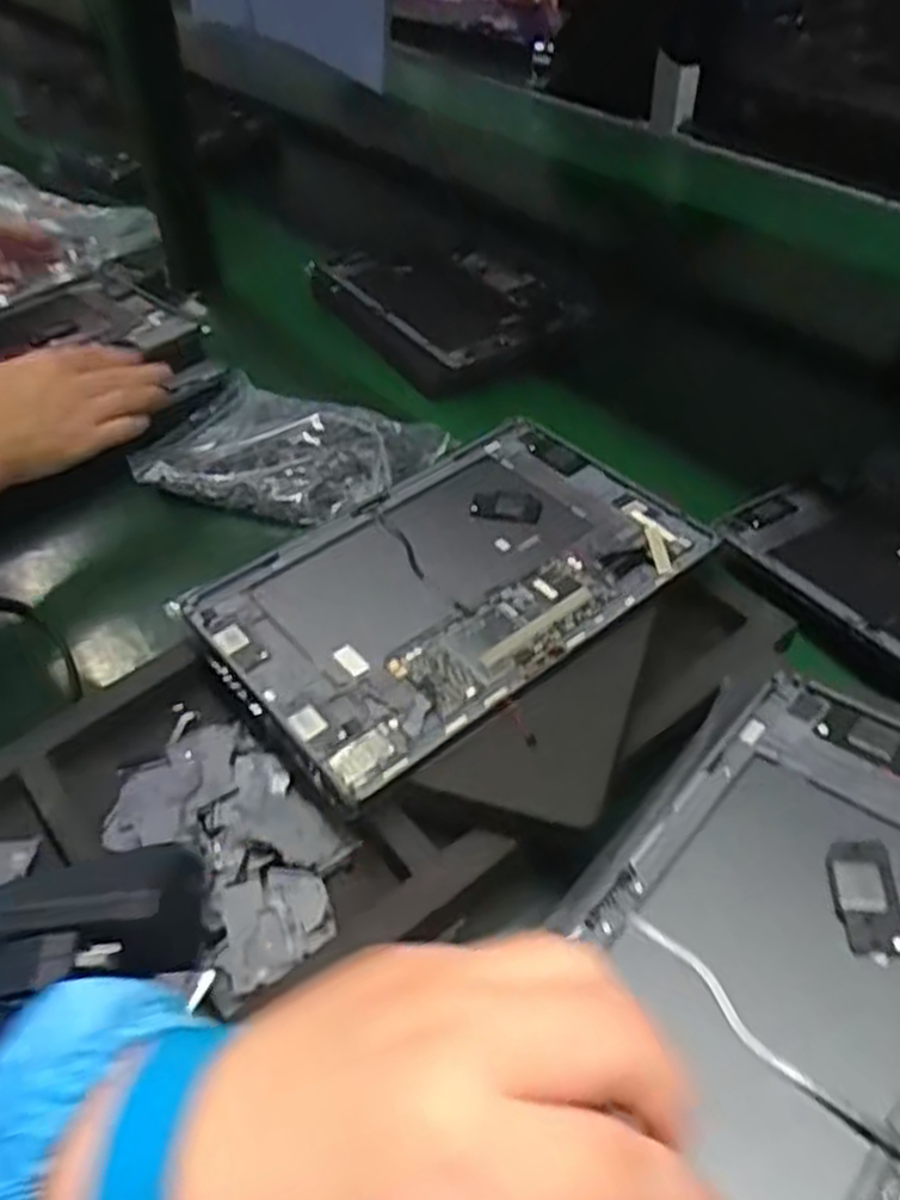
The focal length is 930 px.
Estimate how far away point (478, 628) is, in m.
0.508
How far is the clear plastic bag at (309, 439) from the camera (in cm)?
68.6
